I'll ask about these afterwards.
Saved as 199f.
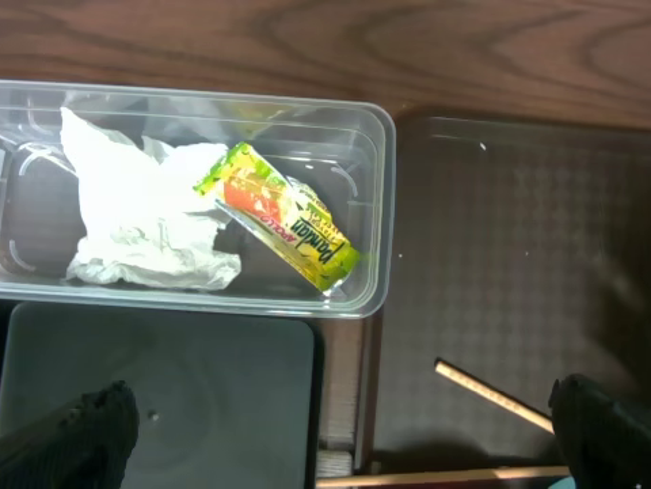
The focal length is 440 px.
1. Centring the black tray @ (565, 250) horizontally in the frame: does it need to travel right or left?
left
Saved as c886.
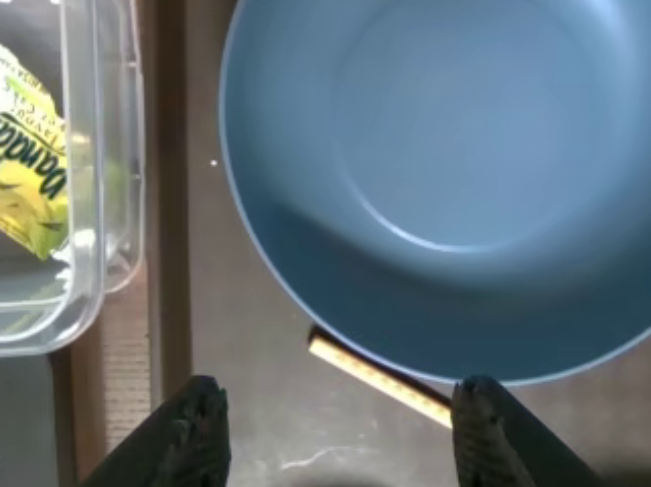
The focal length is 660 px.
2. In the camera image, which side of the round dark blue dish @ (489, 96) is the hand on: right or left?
left
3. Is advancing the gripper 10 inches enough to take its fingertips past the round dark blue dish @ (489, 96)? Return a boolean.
true
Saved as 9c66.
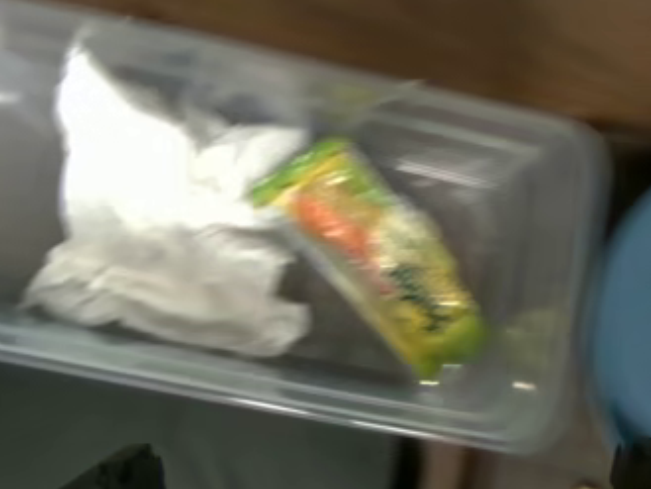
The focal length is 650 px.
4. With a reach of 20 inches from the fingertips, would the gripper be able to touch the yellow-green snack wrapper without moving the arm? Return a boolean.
true
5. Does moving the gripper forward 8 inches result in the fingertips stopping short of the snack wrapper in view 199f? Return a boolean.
true
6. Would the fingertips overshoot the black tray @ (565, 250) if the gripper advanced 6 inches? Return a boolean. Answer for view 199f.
false
